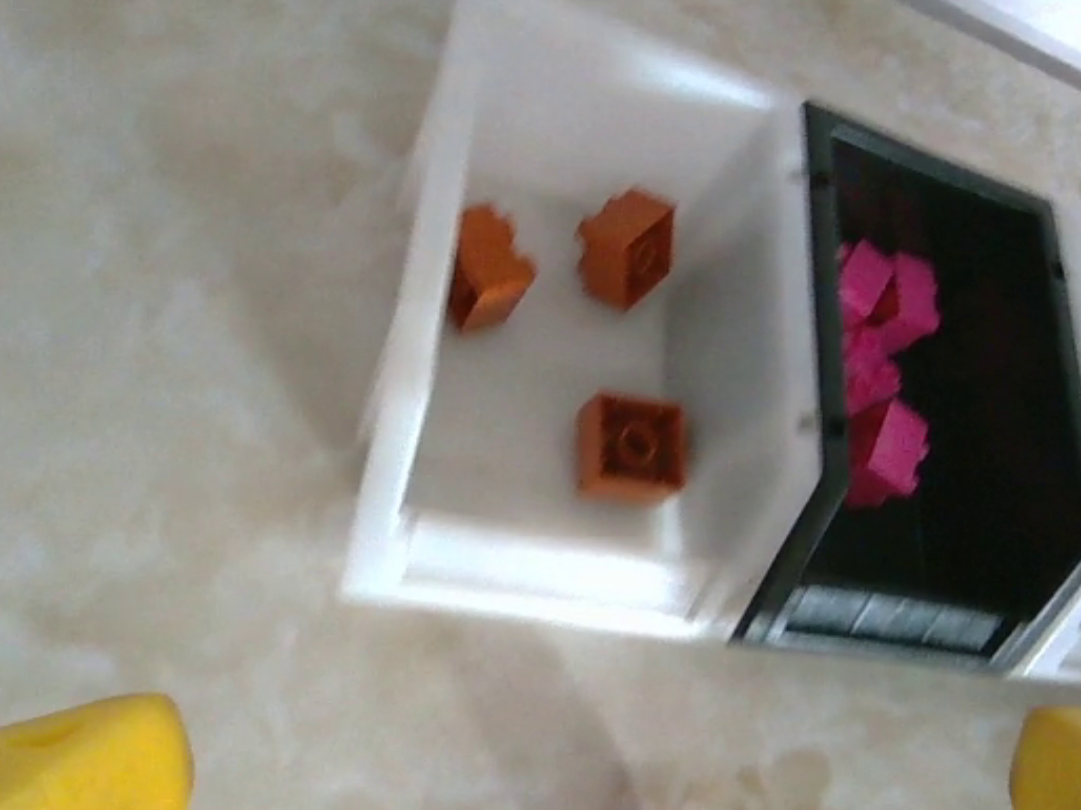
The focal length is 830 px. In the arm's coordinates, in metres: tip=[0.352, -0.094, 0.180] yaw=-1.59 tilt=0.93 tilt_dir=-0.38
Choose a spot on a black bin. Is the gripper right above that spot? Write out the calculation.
Black bin: pixel (972, 562)
Going straight down, the gripper lands at: (346, 764)
Error right in the picture ≈ 0.221 m
Error up in the picture ≈ 0.075 m
Picture right, in the arm's axes = (cos(yaw), sin(yaw)) = (cos(-1.59), sin(-1.59)) = (-0.019, -1.000)
Picture up, in the arm's axes = (-sin(yaw), cos(yaw)) = (1.000, -0.019)
Move = error right · picture right + error up · picture up = 0.221 · (-0.019, -1.000) + 0.075 · (1.000, -0.019) = (0.071, -0.222) m
Goal = tip + move = (0.352, -0.094) + (0.071, -0.222) = (0.423, -0.316) m
Distance to move = √(0.071² + (-0.222)²) = 0.233 m
Lined up (within 0.02 m)? 0.233 ≥ 0.02, so no
